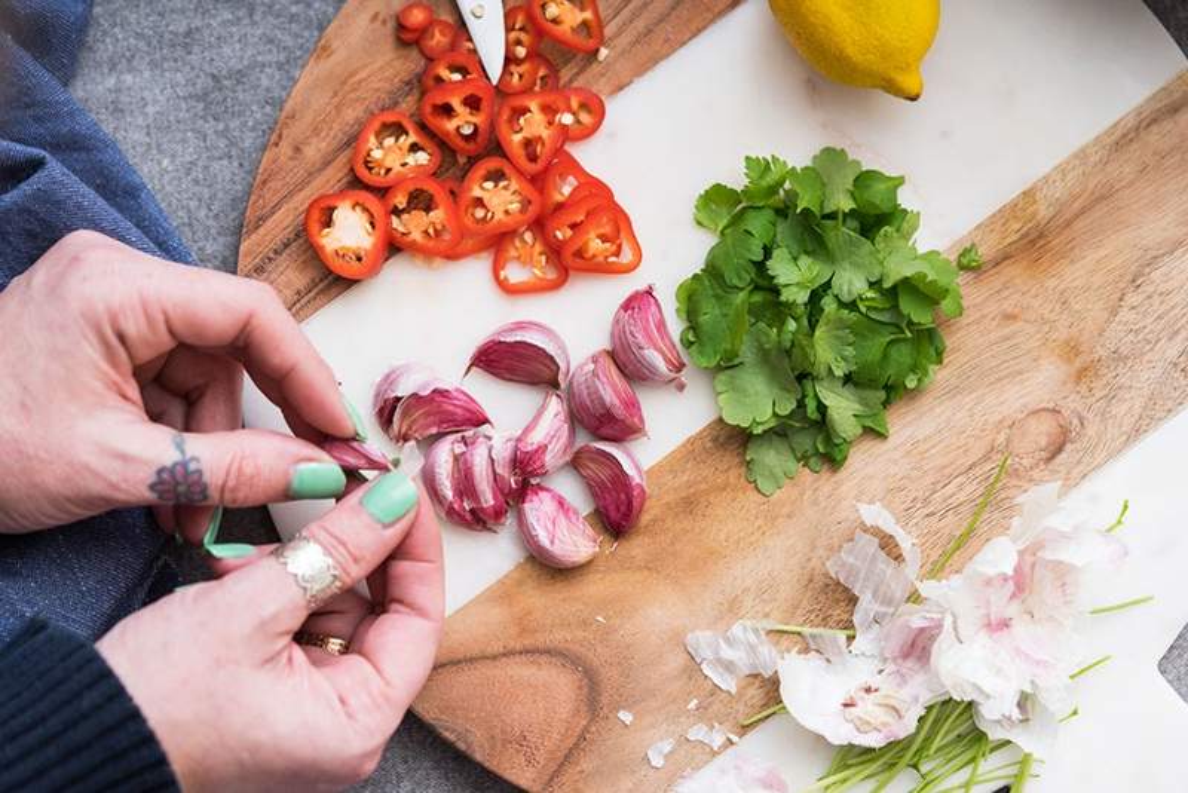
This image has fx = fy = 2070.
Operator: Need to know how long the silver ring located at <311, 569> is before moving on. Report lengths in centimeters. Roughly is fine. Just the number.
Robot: 2
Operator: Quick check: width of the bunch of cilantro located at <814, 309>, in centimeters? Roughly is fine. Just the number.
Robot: 9
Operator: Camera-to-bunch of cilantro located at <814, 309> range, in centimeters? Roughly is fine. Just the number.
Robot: 70
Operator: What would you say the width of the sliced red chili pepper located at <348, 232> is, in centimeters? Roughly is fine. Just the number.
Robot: 3
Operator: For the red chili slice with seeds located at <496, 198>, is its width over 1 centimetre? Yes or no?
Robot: Yes.
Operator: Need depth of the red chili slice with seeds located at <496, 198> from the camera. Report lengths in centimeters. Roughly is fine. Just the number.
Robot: 71
